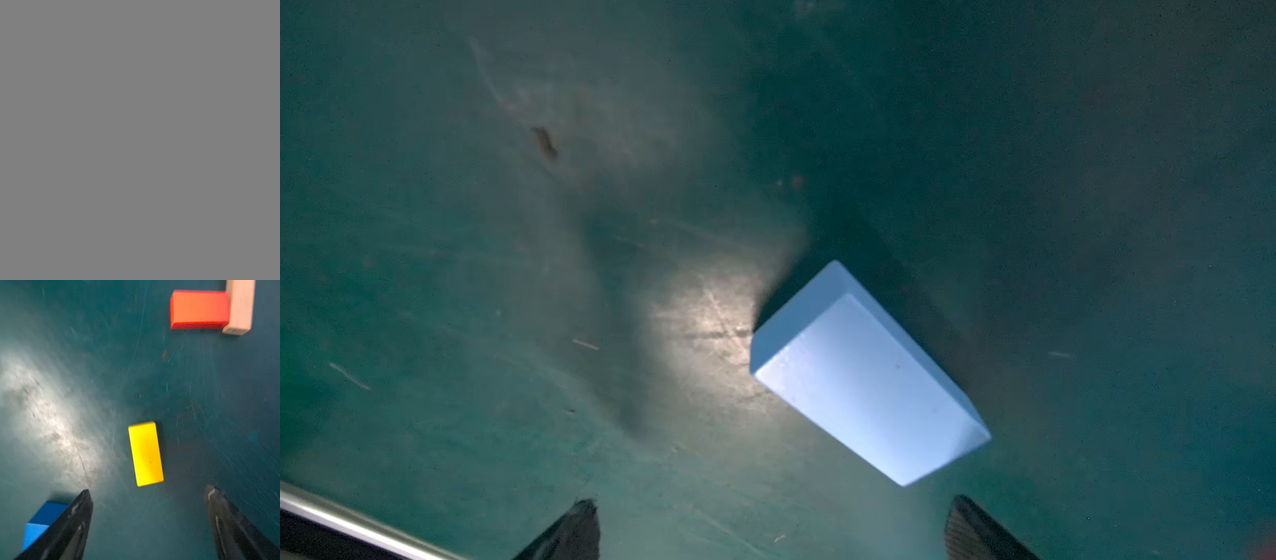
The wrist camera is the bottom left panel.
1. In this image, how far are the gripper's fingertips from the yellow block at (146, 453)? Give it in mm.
75 millimetres.
